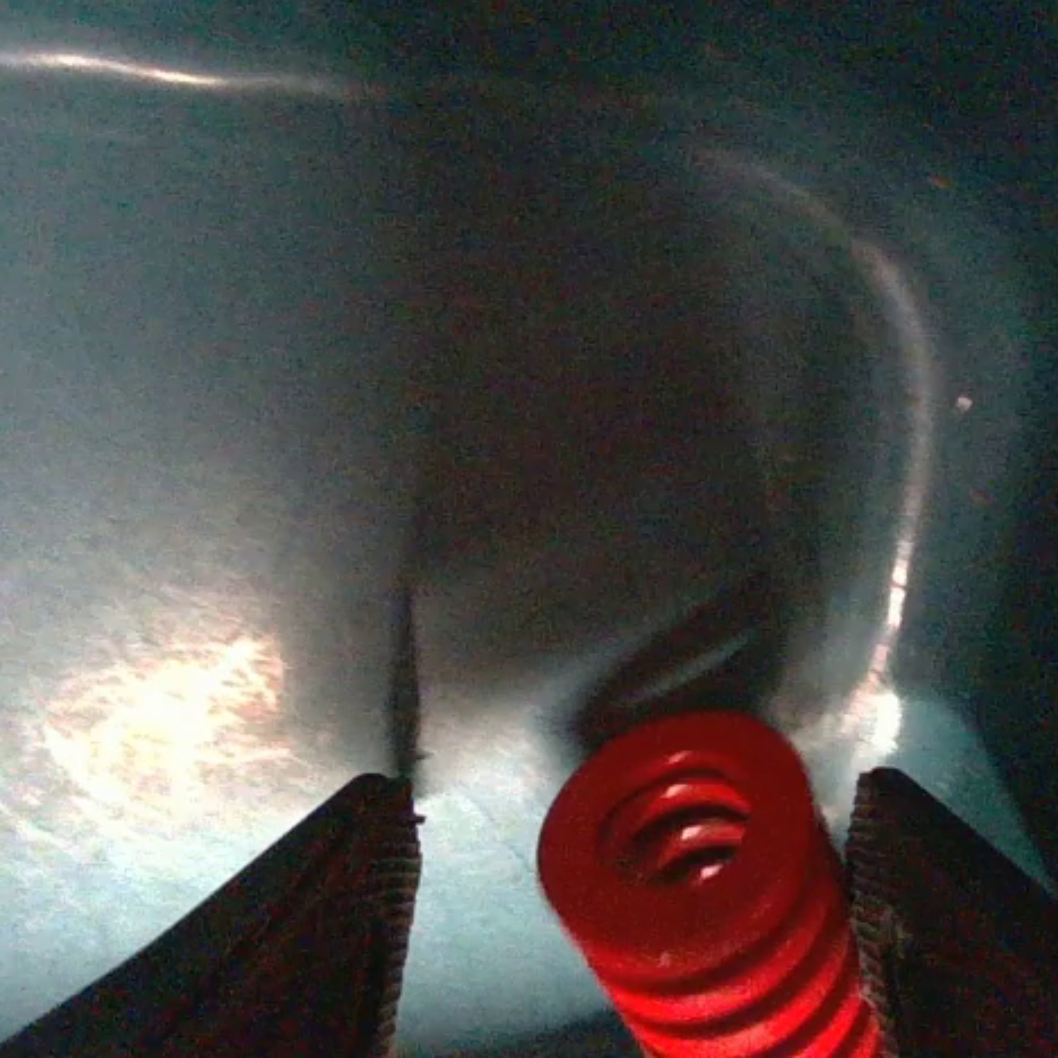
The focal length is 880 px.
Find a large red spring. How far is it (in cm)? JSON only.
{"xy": [686, 853], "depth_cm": 10.0}
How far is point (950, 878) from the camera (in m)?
0.067
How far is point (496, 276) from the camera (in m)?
0.081
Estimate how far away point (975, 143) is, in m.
0.073
